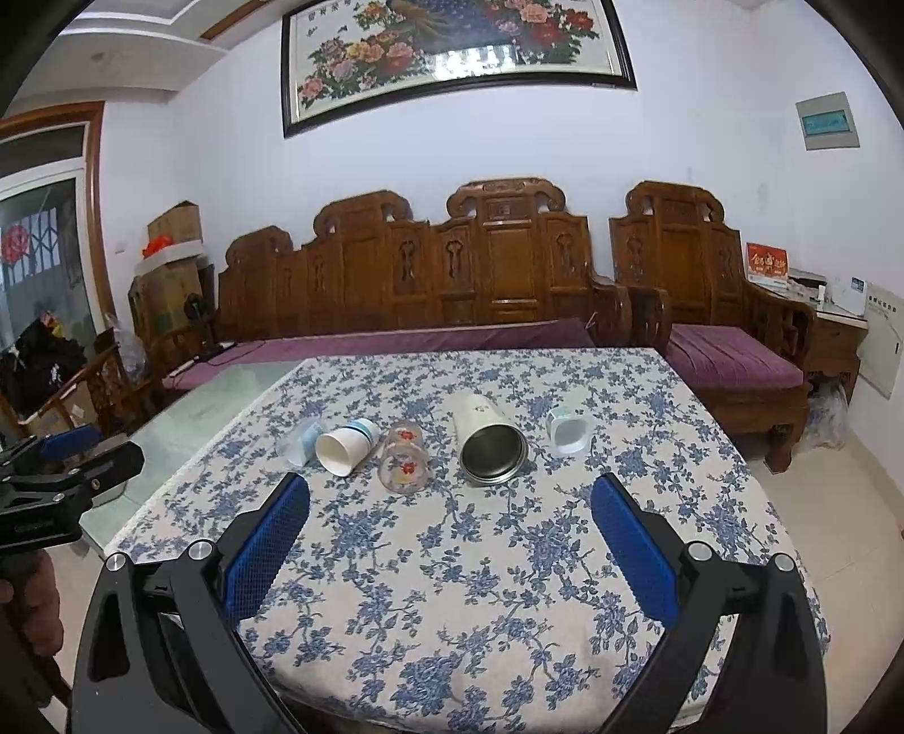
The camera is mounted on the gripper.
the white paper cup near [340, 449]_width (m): 0.062
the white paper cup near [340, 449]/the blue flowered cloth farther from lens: white paper cup
